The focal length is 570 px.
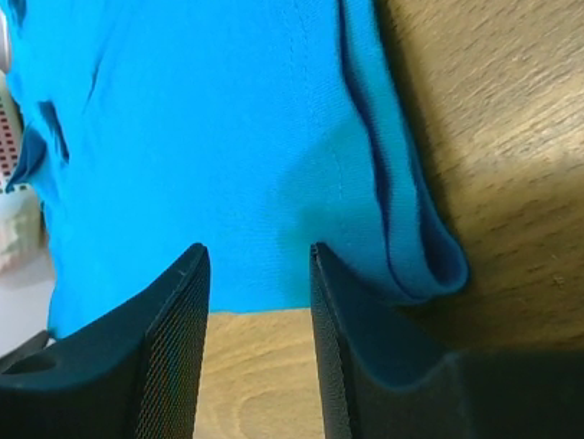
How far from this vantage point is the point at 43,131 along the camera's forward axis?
49.0 cm

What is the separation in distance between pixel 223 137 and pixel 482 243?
0.103m

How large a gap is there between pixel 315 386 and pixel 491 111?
11.4 centimetres

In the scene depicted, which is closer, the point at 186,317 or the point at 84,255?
the point at 186,317

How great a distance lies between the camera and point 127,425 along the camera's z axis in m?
0.073

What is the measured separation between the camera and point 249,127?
0.549 feet

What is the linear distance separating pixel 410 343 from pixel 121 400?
0.041 metres

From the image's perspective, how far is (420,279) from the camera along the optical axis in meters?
0.115

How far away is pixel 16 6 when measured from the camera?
463mm

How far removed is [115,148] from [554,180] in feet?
0.845

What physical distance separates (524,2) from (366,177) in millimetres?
50

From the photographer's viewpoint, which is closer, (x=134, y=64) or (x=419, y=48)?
(x=419, y=48)

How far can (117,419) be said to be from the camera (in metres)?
0.068

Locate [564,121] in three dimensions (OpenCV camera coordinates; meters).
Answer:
(0.041, -0.015, 0.083)

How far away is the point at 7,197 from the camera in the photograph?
0.662m

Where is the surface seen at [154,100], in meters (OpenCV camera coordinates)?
(-0.057, -0.050, 0.230)

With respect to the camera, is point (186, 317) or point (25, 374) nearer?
point (25, 374)

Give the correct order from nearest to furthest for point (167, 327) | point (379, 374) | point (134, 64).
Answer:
1. point (379, 374)
2. point (167, 327)
3. point (134, 64)

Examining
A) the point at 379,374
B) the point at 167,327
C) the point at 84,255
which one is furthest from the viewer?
the point at 84,255

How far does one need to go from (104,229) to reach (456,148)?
0.320 meters

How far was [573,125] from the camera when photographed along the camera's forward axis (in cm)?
8.3

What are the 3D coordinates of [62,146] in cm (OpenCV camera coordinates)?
(-18.6, -6.0, 45.0)

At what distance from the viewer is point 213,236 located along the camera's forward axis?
0.704 ft
